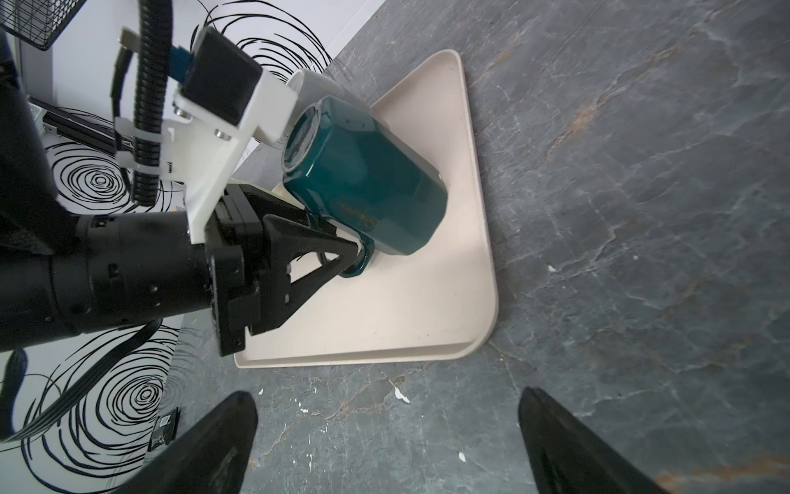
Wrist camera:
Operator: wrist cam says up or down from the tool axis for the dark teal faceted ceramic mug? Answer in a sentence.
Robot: As shown by the wrist cam, the gripper reaches the dark teal faceted ceramic mug in aim by moving up.
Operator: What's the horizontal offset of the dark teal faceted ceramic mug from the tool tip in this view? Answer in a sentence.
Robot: Centering the tool tip on the dark teal faceted ceramic mug calls for a sideways translation of 1.4 centimetres left.
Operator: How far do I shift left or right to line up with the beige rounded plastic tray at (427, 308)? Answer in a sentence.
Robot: The side offset from the fingertips to the beige rounded plastic tray works out to 2.9 centimetres right.
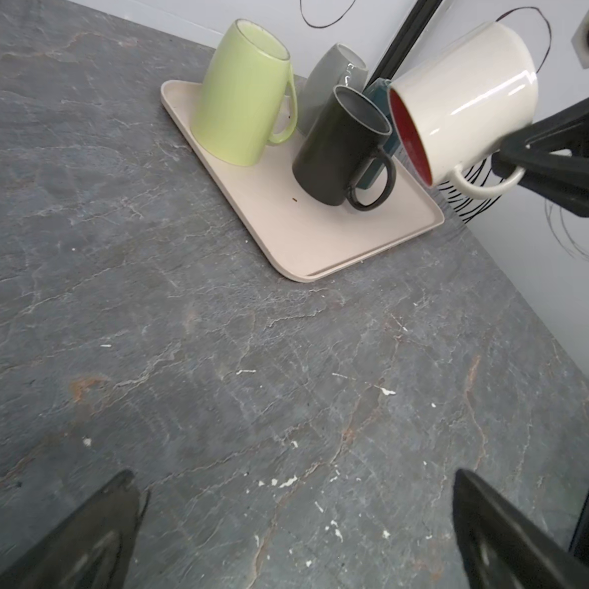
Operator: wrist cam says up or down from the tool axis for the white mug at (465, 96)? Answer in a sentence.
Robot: As shown by the wrist cam, the gripper reaches the white mug at (465, 96) in aim by moving up.
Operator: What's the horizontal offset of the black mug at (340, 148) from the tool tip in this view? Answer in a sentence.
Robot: Centering the tool tip on the black mug at (340, 148) calls for a sideways translation of 4.6 centimetres right.
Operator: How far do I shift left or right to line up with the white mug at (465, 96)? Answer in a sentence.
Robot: The side offset from the fingertips to the white mug at (465, 96) works out to 11.8 centimetres right.
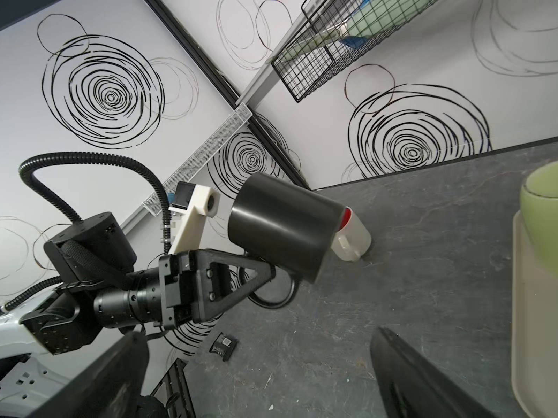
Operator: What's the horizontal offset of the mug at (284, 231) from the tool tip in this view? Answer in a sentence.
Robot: Centering the tool tip on the mug at (284, 231) calls for a sideways translation of 2.2 centimetres right.
